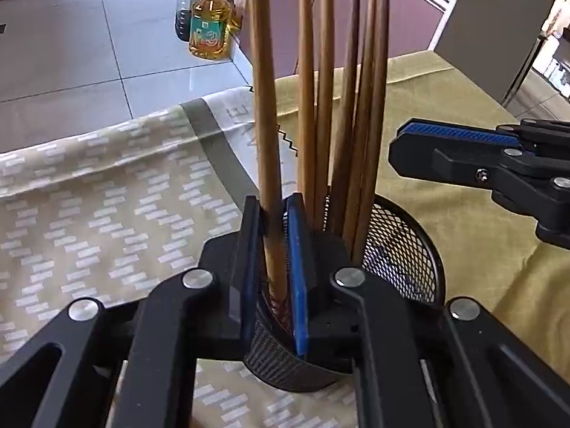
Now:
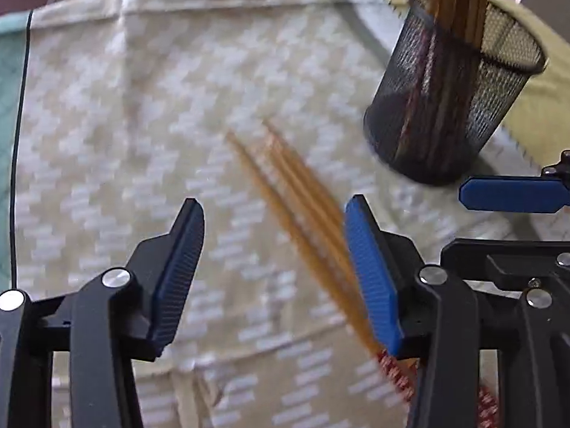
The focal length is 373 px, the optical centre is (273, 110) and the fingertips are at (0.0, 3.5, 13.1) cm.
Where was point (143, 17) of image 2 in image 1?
out of view
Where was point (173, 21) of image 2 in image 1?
[20, 210]
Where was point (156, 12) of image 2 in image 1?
[1, 201]
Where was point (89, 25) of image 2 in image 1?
out of view
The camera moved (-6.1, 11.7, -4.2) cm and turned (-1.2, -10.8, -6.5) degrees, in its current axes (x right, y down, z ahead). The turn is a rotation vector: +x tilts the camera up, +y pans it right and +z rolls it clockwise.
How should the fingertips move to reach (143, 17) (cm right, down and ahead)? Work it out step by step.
In image 1: out of view, so can't triangulate
Depth by eye ≈ 27.4 cm
Right of the camera ≈ -10.2 cm
Down from the camera ≈ -7.3 cm
Offset = (right, down, depth) - fingertips = (-10.2, -7.3, 27.4) - (0.0, 3.5, 13.1) = (-10.2, -10.8, 14.3) cm
Between the fingers? no
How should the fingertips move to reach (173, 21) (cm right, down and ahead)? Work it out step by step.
In image 1: (20, 210)
Lens distortion: too large to triangulate
Depth by eye ≈ 28.2 cm
Right of the camera ≈ -8.0 cm
Down from the camera ≈ -7.1 cm
Offset = (right, down, depth) - fingertips = (-8.0, -7.1, 28.2) - (0.0, 3.5, 13.1) = (-8.0, -10.6, 15.1) cm
Between the fingers? no
